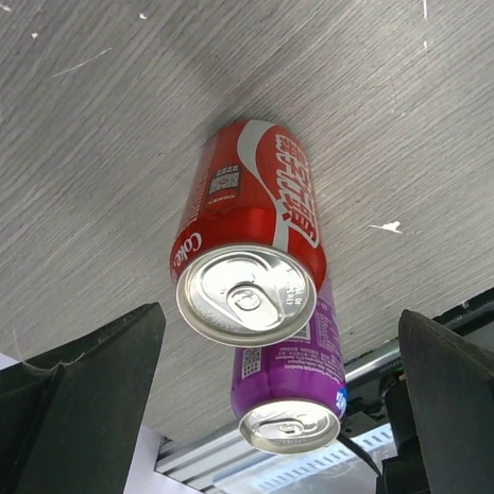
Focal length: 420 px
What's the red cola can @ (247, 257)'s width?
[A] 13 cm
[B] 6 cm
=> [B]
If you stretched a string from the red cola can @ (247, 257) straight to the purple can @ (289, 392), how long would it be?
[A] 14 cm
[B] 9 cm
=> [B]
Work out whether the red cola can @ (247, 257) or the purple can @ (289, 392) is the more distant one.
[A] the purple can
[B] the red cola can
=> [A]
